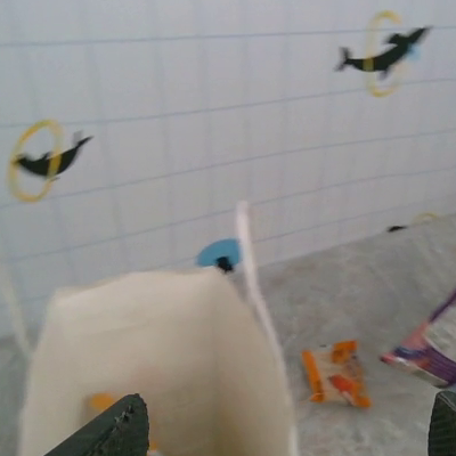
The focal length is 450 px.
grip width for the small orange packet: 7 centimetres
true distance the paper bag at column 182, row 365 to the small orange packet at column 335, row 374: 24 centimetres
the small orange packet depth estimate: 57 centimetres
